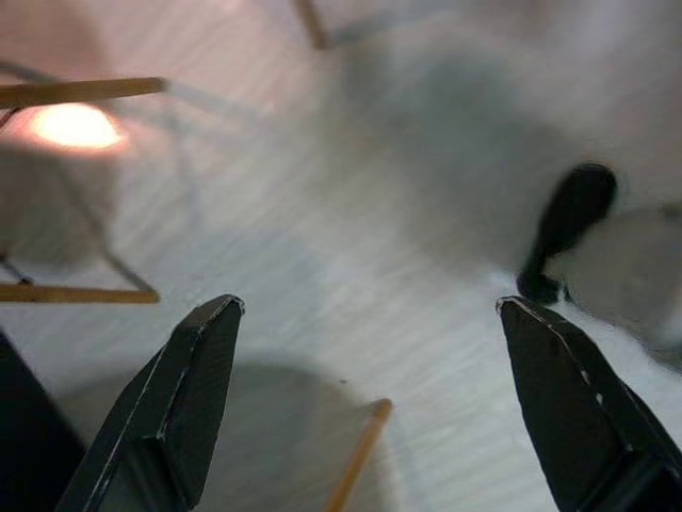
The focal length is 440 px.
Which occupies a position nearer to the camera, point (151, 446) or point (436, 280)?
point (151, 446)

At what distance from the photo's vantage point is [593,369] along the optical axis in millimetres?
78

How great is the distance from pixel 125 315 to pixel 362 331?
448mm

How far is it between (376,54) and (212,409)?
58.2 cm

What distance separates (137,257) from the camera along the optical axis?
76.7cm

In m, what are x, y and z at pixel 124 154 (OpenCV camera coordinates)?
(-0.374, -0.171, 0.735)

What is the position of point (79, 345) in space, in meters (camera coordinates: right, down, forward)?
(-0.515, 0.175, 0.839)

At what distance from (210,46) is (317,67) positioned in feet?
0.552

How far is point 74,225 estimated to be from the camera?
815 mm

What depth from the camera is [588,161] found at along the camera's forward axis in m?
0.554

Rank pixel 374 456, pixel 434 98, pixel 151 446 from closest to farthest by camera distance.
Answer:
pixel 151 446
pixel 434 98
pixel 374 456

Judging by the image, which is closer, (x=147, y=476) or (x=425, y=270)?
(x=147, y=476)

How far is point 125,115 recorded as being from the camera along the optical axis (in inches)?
28.06

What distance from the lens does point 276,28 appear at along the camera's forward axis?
598 mm

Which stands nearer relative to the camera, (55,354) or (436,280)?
(436,280)

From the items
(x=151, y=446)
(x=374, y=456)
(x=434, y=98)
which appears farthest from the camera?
(x=374, y=456)

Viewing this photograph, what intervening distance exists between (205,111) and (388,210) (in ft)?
1.038

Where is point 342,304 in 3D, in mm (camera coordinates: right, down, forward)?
(-3, 76, 670)

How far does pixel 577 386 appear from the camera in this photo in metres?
0.078

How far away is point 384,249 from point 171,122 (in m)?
0.389

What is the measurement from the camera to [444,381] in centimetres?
65.8

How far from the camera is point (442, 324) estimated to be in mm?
642

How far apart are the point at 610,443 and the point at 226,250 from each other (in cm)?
67.3
